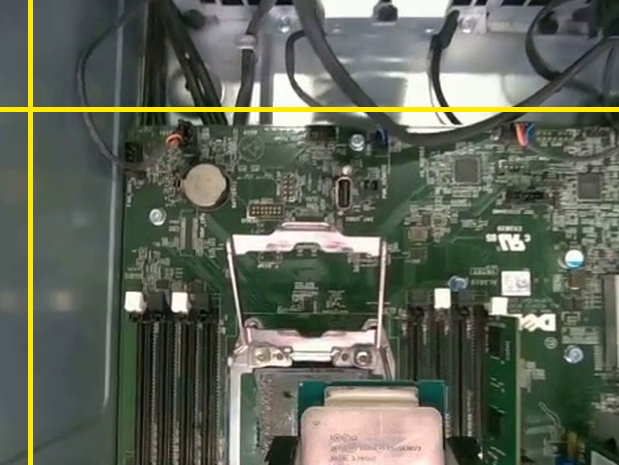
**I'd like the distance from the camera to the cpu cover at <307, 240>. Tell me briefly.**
Roughly 24.1 centimeters from the viewpoint.

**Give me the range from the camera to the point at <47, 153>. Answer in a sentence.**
The depth is 19.7 centimeters.

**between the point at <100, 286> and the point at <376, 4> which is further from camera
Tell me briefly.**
the point at <100, 286>

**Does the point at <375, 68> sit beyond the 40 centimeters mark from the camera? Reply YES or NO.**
NO

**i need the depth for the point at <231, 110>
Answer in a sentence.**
It's 27.2 centimeters away.

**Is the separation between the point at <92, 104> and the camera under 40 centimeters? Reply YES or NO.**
YES

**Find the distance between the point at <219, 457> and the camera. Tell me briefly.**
Roughly 23.6 centimeters from the viewpoint.

